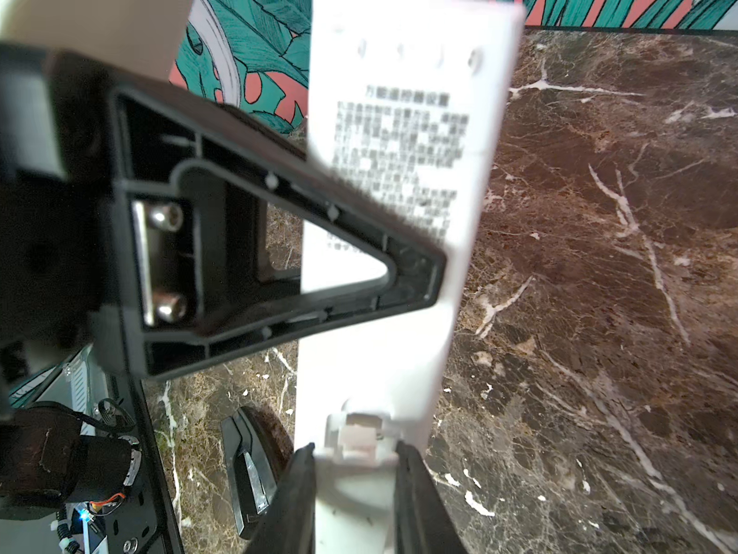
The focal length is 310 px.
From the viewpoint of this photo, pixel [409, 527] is 0.06 m away.
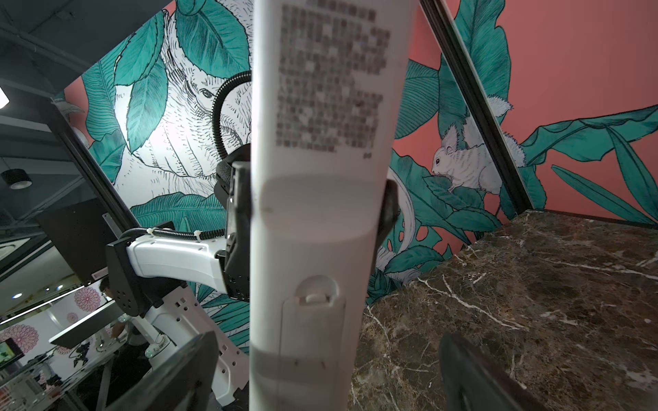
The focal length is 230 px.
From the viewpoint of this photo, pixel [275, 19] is 0.06 m away.
